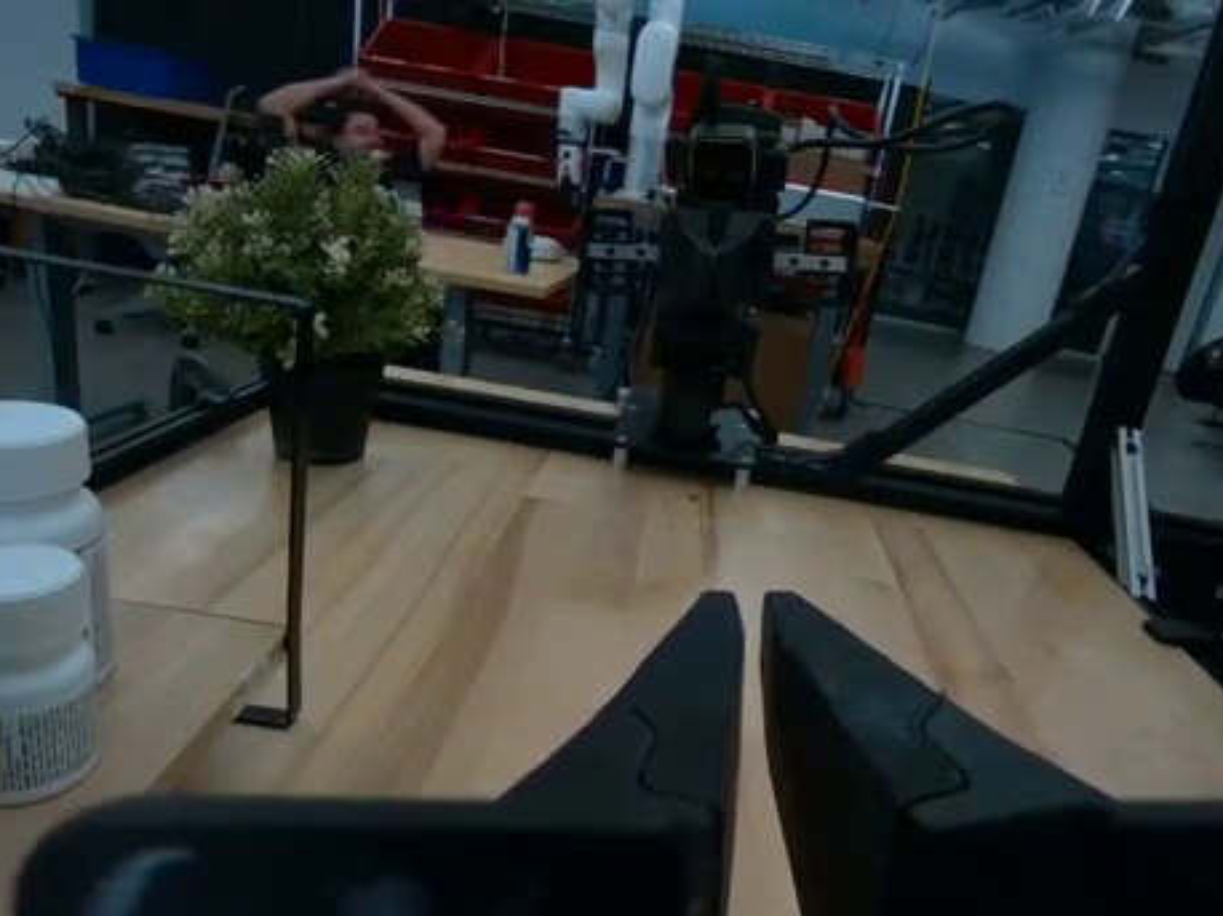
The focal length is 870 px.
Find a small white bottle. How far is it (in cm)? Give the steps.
Pixel: (12, 591)
Edges: (5, 545), (31, 801)
Span in pixels = √((31 - 5)² + (801 - 545)²) = 257 px
True span ≈ 7.4 cm
Distance from the camera = focal length × true span / span in pixels = 870 × 7.4 / 257 = 25.1 cm
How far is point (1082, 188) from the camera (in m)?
5.19
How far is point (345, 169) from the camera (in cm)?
60.0
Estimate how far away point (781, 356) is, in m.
2.62
